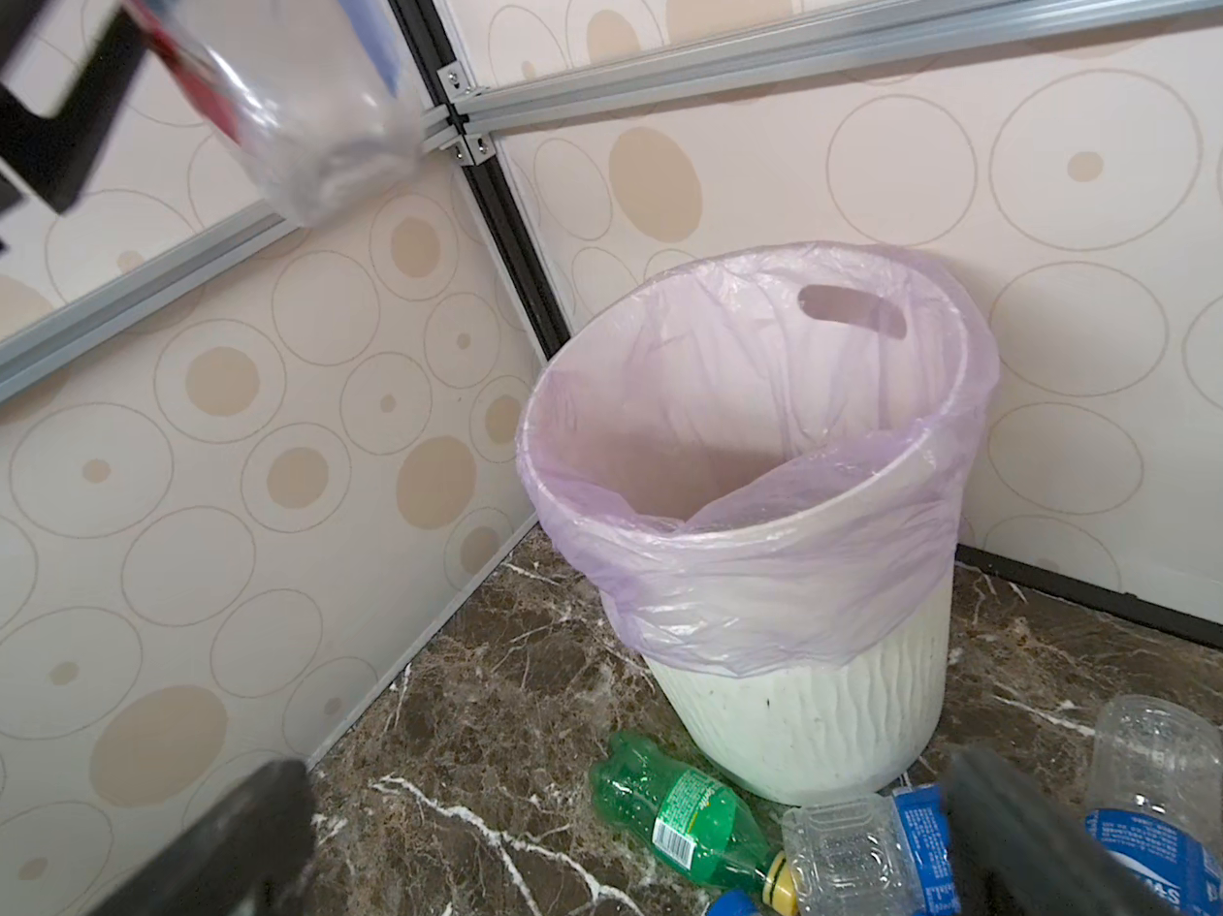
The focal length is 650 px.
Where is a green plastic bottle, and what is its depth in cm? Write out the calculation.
Position in the image: (659, 800)
Edges: (601, 762), (794, 888)
Span in pixels = sqrt((794 - 601)^2 + (888 - 762)^2) = 230 px
True span: about 15.0 cm
Depth = focal length * true span / span in pixels = 650 * 15.0 / 230 = 42.4 cm
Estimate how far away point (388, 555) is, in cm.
72.7
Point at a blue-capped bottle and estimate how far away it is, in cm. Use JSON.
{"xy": [1156, 775], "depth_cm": 37.3}
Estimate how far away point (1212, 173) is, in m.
0.351
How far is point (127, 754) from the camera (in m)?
0.572
